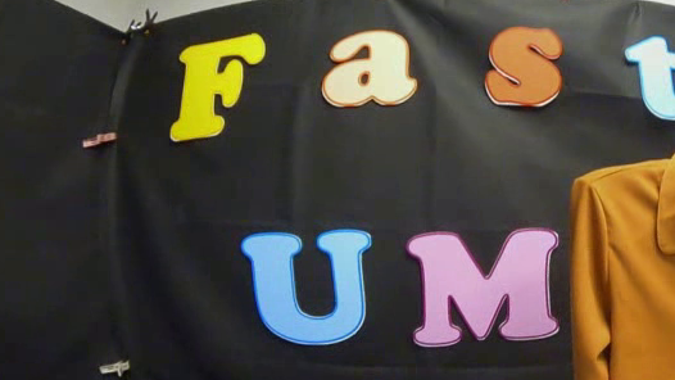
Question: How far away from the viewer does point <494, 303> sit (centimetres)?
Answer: About 94.0 centimetres

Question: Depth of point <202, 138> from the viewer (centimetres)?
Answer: About 109.6 centimetres

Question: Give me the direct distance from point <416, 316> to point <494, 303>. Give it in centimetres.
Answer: About 19.9 centimetres

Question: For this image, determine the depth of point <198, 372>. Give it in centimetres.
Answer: About 107.0 centimetres

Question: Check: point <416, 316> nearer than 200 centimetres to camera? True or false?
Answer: True

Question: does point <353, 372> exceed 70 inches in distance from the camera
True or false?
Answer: False

